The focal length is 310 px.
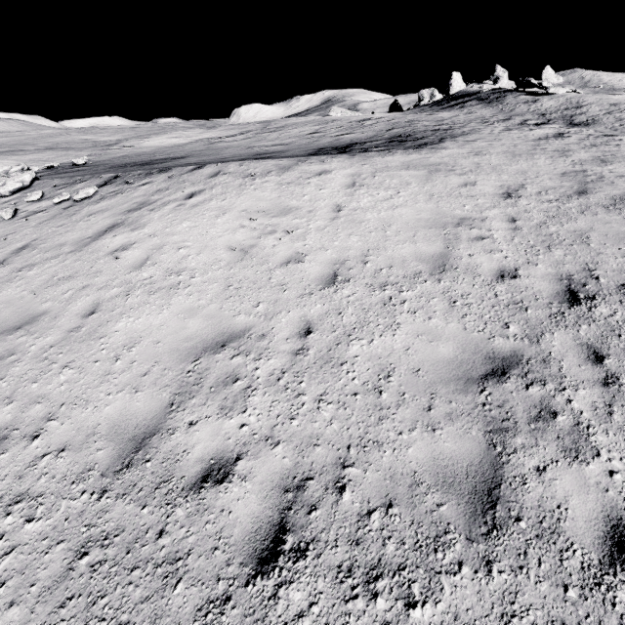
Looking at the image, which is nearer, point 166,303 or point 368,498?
point 368,498

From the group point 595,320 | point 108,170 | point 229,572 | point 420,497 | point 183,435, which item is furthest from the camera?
point 108,170

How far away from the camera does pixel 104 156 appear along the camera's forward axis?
19234 millimetres

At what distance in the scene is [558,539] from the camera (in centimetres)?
290

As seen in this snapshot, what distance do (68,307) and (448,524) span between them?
23.3ft

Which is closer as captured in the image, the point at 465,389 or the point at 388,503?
the point at 388,503

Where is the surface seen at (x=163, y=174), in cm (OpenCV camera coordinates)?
(-484, -449, 1016)

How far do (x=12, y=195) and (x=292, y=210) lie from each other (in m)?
10.6

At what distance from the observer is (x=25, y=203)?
10336 millimetres

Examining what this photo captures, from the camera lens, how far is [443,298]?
5.43 metres

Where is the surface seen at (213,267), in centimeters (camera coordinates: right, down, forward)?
(-209, -96, 658)

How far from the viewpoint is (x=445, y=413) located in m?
3.92

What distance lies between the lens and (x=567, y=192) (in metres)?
8.43

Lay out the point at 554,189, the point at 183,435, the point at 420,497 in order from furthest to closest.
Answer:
the point at 554,189 > the point at 183,435 > the point at 420,497

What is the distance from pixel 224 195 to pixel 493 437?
321 inches

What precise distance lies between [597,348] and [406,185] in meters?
6.18

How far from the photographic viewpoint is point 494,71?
48500 millimetres

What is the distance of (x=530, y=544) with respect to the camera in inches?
114

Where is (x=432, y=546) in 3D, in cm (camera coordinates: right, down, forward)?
(113, 221, 296)

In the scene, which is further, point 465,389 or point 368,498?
point 465,389

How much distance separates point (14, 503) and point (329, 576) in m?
3.73

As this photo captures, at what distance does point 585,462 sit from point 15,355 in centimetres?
829

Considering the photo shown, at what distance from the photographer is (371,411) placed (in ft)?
13.3
